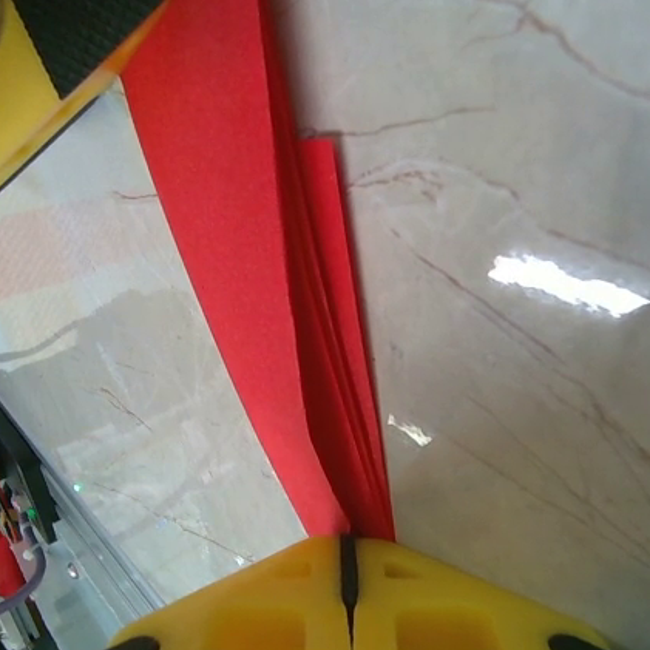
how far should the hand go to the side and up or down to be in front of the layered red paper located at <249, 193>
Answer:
1.3 centimeters left; 5.6 centimeters up
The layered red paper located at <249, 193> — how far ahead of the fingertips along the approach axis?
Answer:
0.8 centimeters
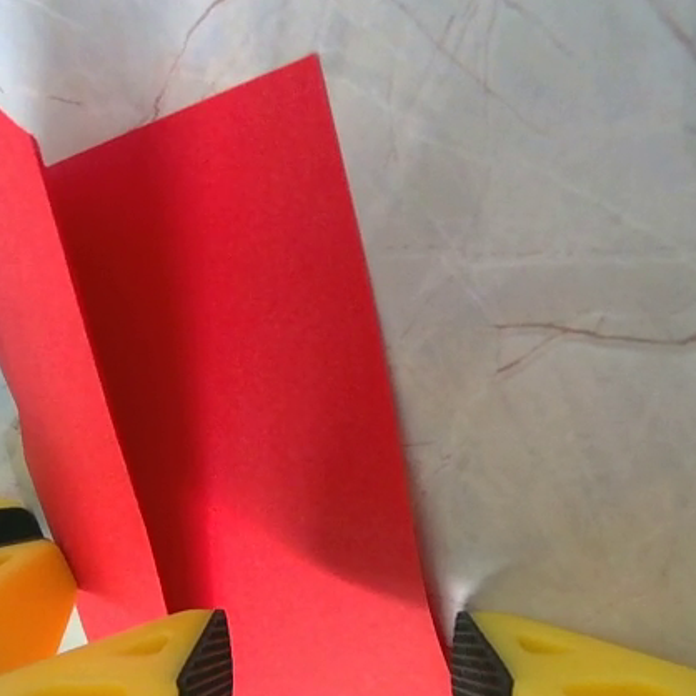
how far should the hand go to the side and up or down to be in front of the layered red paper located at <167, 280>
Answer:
2.6 centimeters left; 4.5 centimeters up
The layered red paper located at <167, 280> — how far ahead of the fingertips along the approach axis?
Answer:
2.6 centimeters
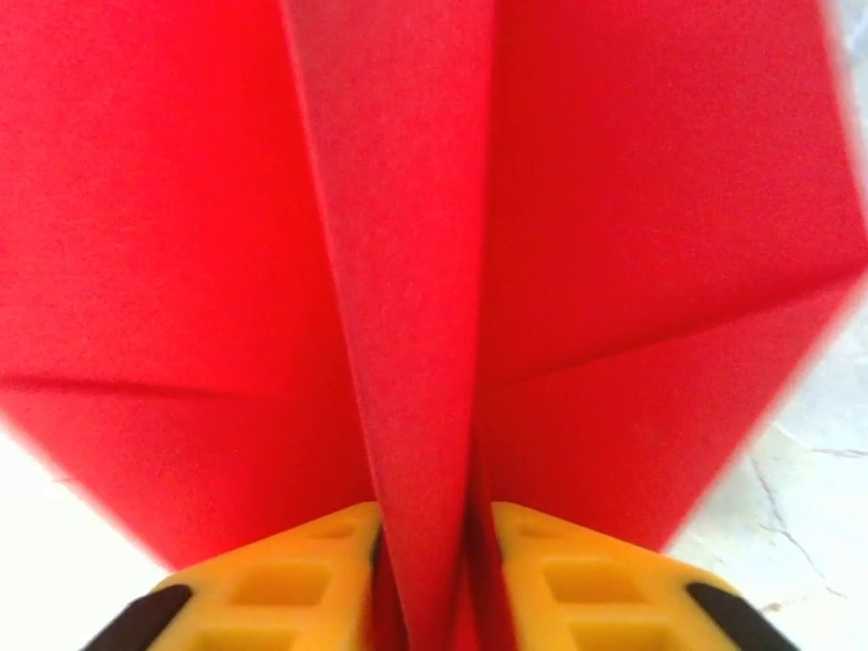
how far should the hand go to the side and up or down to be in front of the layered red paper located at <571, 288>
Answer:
2.0 centimeters right; 4.2 centimeters up
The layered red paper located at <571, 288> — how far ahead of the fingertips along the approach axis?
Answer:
0.7 centimeters
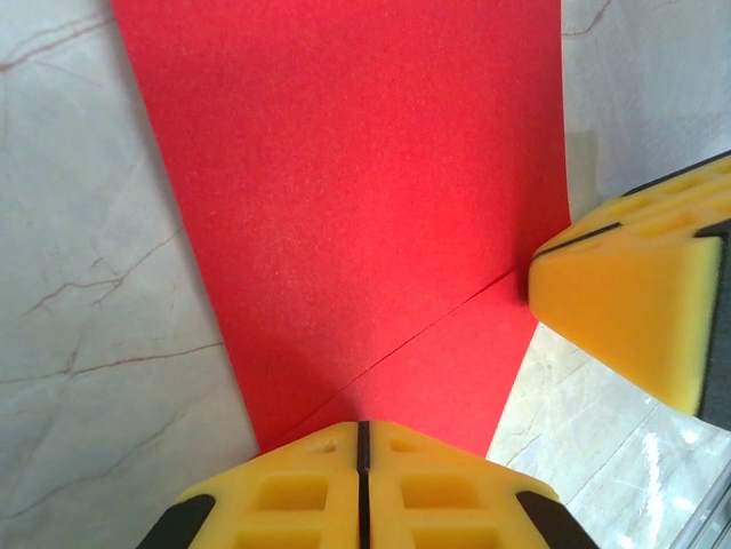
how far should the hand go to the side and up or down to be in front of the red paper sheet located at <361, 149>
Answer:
0.0 centimeters left; 5.7 centimeters up
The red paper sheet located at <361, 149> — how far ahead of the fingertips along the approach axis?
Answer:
1.6 centimeters
